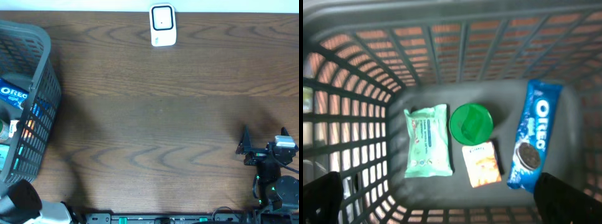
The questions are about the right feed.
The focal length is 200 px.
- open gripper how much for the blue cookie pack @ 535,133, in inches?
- 2.3 in
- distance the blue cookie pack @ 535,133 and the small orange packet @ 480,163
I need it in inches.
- 4.4 in
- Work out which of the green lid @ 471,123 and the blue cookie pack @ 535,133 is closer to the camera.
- the green lid
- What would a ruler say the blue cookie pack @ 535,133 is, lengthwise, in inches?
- 7.7 in
